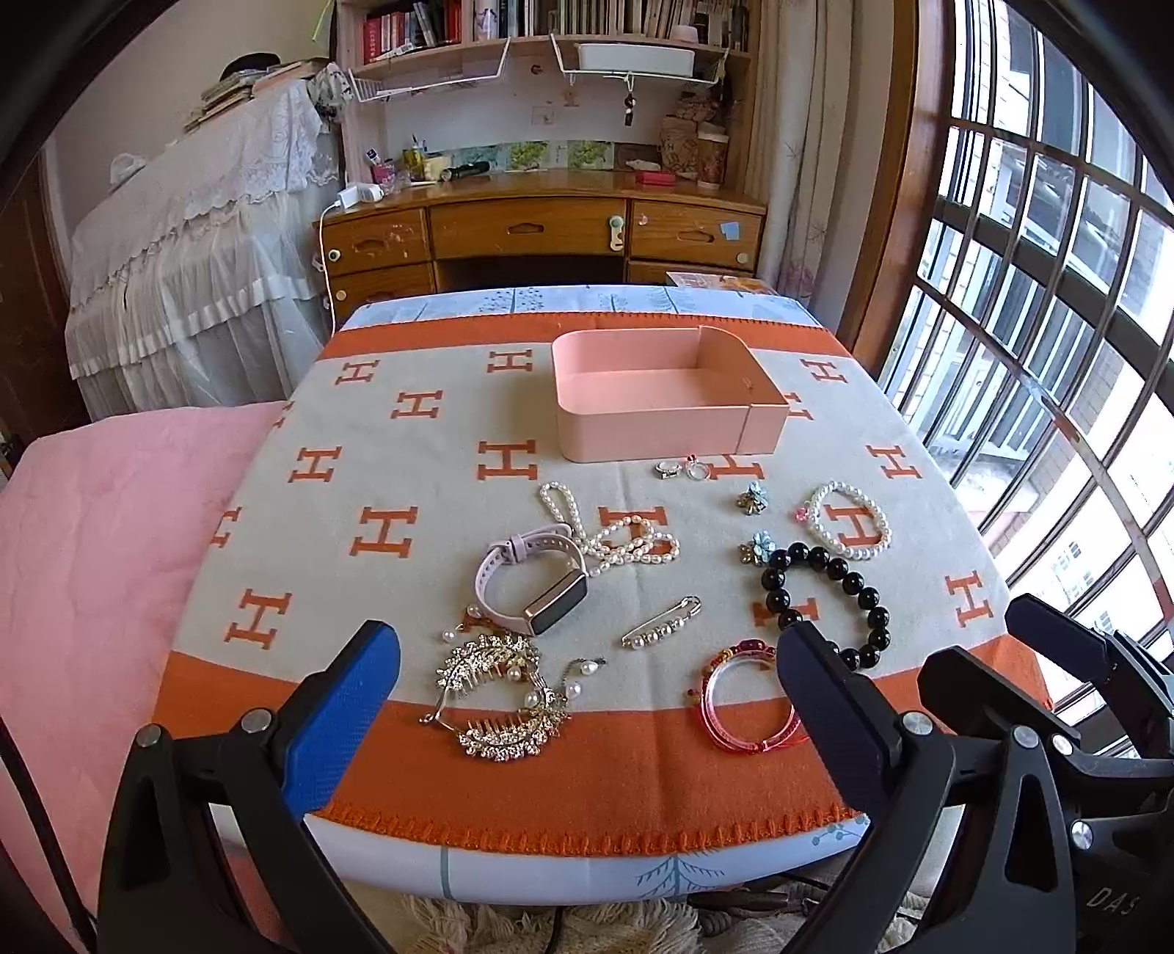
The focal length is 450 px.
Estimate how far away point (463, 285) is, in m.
1.133
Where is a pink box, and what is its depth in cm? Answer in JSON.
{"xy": [637, 392], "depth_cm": 40.5}
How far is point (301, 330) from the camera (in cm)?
107.7
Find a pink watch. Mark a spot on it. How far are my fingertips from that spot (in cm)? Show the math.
Where the fingertips would meet: at (583, 615), depth: about 13.1 cm
Pink watch: at (511, 551), depth: about 27.3 cm
Forward = object depth - fingertip depth = 27.3 - 13.1 = 14.2 cm
Right of the fingertips: about -4.4 cm
Down from the fingertips: about -0.2 cm
Distance = sqrt(forward^2 + right^2 + down^2) = sqrt(14.2^2 + (-4.4)^2 + (-0.2)^2) = 14.9 cm
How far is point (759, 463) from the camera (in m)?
0.345
